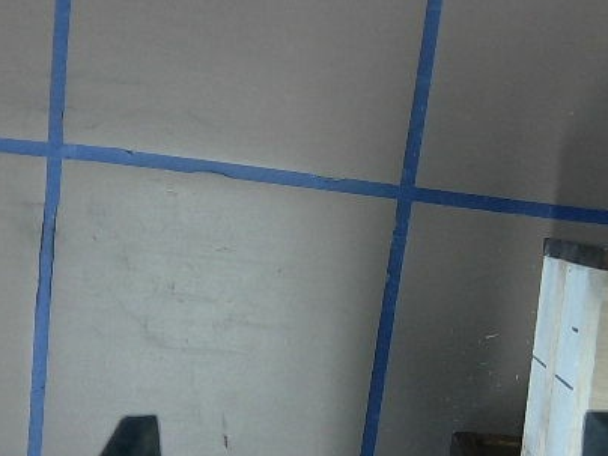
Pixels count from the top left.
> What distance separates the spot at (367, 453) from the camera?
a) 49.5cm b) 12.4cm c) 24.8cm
a) 49.5cm
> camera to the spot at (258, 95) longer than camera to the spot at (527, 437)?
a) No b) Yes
b) Yes
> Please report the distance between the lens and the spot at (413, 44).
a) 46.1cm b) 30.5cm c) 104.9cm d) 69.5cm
a) 46.1cm
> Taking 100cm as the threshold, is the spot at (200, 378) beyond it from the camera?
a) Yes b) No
b) No
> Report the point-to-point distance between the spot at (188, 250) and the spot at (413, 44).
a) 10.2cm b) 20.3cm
b) 20.3cm
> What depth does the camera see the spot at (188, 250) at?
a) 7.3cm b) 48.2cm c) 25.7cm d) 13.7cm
b) 48.2cm
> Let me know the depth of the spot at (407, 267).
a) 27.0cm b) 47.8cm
b) 47.8cm
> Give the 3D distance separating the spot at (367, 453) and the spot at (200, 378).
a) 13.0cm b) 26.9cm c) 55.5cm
a) 13.0cm
